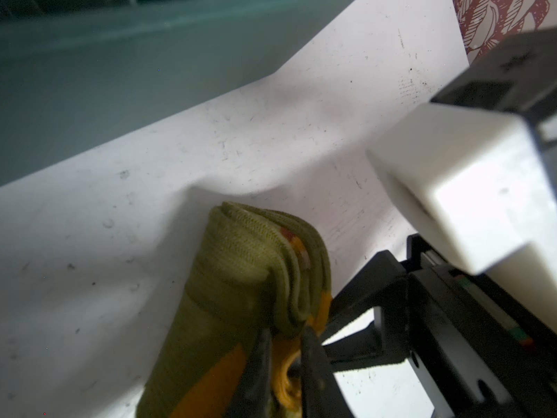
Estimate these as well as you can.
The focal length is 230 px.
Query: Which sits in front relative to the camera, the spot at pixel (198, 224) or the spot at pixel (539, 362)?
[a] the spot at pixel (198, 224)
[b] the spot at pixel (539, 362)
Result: b
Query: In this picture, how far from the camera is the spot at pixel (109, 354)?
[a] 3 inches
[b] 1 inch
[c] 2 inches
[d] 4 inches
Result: d
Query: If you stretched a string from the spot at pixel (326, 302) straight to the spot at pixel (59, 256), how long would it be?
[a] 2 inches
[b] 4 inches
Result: b
